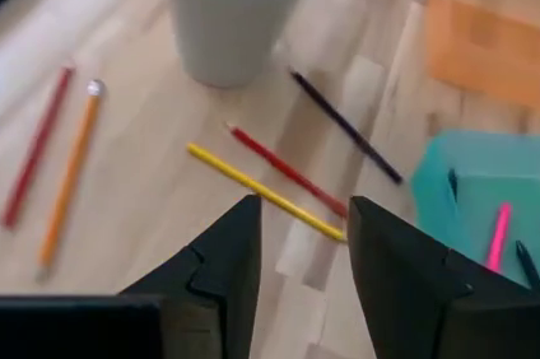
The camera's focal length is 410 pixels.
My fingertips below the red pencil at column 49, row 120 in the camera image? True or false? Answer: true
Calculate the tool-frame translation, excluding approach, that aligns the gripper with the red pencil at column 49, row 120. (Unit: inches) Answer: left by 8.5 inches, down by 2.0 inches
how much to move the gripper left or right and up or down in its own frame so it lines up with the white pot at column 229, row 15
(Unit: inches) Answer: left by 1.8 inches, up by 1.6 inches
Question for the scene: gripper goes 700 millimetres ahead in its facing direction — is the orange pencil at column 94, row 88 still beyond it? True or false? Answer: false
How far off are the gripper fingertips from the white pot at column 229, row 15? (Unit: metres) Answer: 0.256 metres
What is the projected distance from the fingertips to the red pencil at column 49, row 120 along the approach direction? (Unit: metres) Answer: 0.261 metres
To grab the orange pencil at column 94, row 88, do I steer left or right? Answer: left
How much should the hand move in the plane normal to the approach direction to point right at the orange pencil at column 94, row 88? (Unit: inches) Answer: left by 7.3 inches, down by 1.2 inches
